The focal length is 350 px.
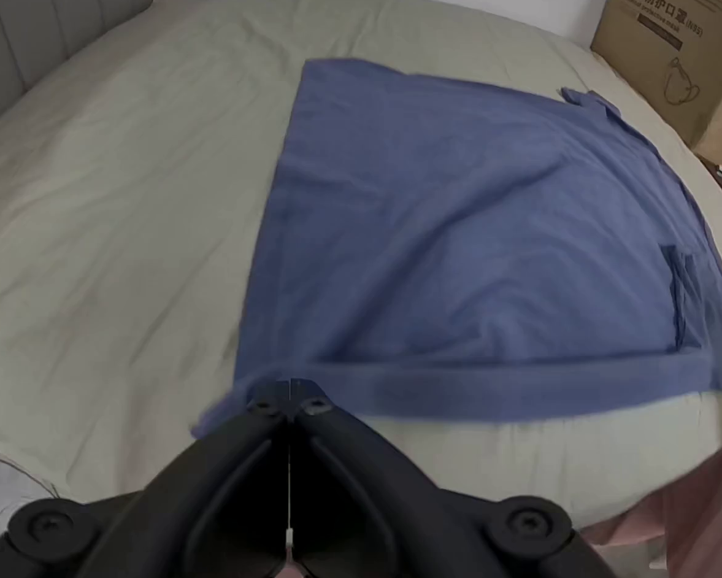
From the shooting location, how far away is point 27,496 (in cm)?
12.0

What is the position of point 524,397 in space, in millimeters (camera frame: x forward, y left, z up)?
(209, -107, -71)

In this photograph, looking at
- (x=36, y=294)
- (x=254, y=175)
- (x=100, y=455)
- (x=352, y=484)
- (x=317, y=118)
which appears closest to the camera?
(x=352, y=484)

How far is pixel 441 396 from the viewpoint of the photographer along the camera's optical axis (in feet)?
0.660

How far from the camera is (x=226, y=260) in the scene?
233mm

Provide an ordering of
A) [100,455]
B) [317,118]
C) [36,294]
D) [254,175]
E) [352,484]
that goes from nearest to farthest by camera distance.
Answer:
[352,484]
[100,455]
[36,294]
[254,175]
[317,118]

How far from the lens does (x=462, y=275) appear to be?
250 millimetres

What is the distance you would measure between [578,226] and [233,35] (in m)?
0.600

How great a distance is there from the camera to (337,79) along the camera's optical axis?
15.80 inches

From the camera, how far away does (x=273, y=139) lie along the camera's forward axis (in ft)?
1.038

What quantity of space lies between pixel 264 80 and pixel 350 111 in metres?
0.131

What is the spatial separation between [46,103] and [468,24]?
915 millimetres

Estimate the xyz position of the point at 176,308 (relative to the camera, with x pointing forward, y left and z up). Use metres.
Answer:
(0.207, 0.120, -0.016)

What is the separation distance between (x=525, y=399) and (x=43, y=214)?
419mm

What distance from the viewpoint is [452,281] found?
246mm

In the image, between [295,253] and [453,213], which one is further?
[453,213]

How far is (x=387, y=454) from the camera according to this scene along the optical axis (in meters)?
0.076

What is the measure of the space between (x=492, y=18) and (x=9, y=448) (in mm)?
1251

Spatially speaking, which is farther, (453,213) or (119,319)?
(453,213)

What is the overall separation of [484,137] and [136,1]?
956 millimetres

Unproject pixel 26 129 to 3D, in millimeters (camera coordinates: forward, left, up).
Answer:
(283, 446, 206)

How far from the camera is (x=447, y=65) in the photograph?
1.582ft

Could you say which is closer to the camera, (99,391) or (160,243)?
(99,391)
